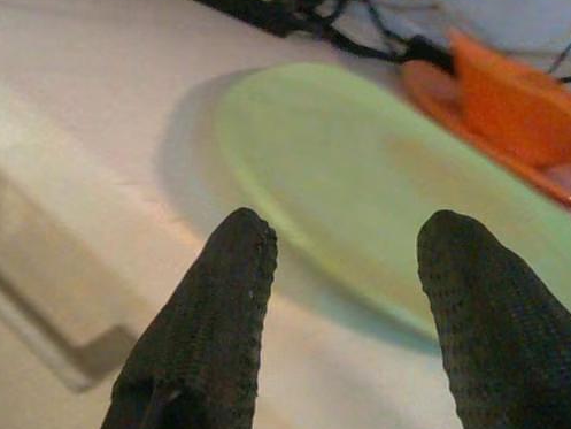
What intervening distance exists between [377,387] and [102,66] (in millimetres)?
194

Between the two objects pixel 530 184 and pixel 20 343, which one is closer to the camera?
pixel 20 343

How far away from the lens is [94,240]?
179mm

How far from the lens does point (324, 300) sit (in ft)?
0.540

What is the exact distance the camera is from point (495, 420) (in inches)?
2.51

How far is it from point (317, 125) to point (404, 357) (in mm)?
152

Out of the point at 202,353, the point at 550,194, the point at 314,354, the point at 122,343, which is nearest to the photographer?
the point at 202,353

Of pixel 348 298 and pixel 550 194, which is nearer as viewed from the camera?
pixel 348 298

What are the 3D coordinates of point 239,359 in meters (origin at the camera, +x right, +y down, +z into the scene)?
(-0.007, 0.021, 0.068)

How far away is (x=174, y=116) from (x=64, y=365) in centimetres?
12.3

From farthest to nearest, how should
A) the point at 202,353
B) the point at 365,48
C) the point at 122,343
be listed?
the point at 365,48
the point at 122,343
the point at 202,353

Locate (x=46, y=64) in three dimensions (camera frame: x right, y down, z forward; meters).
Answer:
(-0.108, -0.068, 0.213)

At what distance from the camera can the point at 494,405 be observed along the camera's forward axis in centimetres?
6.4

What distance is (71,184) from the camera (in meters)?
0.177

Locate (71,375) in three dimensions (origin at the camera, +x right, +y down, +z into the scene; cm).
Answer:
(-9.6, 7.3, 21.5)

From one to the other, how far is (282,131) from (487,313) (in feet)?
0.617

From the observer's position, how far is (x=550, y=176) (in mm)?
376

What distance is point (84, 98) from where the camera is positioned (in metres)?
0.206

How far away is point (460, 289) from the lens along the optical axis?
7.6cm

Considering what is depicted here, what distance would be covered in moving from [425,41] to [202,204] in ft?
1.402

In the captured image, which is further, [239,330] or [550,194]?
[550,194]

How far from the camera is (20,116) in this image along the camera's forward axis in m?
0.186

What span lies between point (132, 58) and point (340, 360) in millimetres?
191
